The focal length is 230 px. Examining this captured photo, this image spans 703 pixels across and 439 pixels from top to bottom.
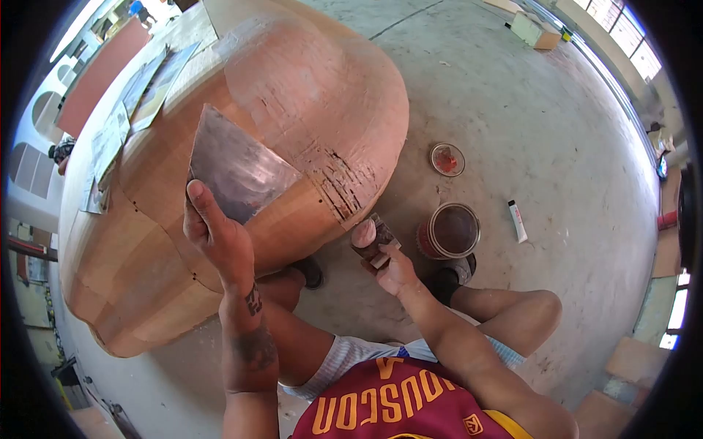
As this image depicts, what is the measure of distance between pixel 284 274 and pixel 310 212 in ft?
0.80

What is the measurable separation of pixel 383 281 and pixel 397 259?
64mm

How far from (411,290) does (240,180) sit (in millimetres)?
371

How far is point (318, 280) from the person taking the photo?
726mm

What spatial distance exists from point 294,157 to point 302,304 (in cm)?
53.8

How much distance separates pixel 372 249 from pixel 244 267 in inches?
12.91

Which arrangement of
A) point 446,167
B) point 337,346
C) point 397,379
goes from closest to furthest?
point 397,379 < point 337,346 < point 446,167

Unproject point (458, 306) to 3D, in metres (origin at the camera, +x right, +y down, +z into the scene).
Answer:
(0.301, 0.255, 0.552)

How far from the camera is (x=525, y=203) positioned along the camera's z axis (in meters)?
0.76

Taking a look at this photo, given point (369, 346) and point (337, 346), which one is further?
point (369, 346)

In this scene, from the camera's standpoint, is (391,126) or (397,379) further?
(391,126)

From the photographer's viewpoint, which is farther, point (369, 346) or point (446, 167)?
point (446, 167)

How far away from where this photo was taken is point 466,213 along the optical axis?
650mm

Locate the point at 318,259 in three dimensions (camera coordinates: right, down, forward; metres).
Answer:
(-0.119, 0.149, 0.765)

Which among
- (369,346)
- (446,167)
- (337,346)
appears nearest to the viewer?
(337,346)

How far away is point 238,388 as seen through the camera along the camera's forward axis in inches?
8.88

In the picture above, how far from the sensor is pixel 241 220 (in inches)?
9.20

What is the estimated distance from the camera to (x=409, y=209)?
80.7cm

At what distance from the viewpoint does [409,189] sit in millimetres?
820

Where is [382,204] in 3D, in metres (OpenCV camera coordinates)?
(0.108, -0.043, 0.817)

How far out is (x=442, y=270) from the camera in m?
0.72

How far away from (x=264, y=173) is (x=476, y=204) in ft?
2.61

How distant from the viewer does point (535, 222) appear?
732mm
